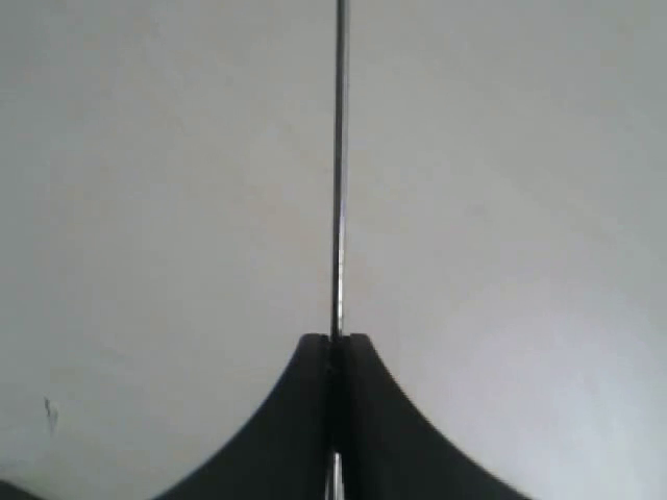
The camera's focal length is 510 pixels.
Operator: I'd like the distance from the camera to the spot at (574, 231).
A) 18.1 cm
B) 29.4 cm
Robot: B
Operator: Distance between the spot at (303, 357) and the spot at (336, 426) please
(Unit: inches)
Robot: 0.8 in
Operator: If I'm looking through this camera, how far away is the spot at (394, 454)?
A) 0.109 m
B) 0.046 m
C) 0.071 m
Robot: C
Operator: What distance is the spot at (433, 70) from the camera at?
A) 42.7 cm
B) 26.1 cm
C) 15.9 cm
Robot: B
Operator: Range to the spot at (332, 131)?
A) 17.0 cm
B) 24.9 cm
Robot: B
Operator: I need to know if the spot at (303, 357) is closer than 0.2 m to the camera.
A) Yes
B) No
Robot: A
